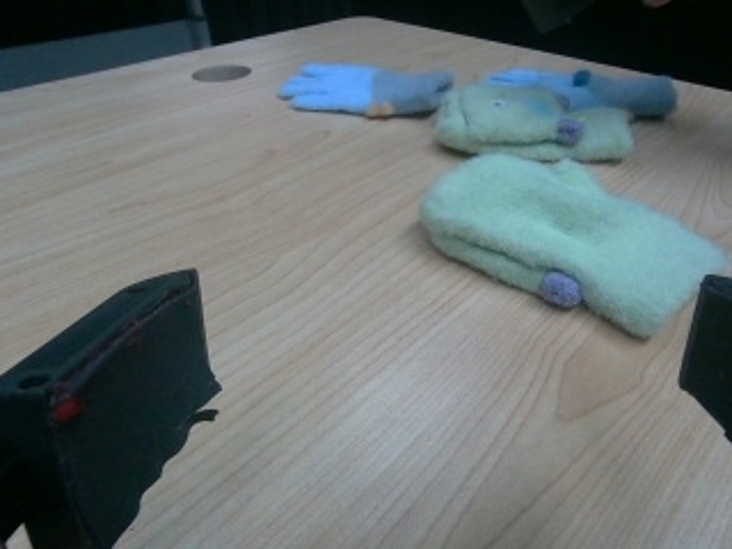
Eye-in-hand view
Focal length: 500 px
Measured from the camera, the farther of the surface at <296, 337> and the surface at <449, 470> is the surface at <296, 337>.
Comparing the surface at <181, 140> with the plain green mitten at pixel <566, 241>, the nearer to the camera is the plain green mitten at pixel <566, 241>.
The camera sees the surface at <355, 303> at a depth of 19.3 centimetres.
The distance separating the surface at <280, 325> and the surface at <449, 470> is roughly 8.1 centimetres.
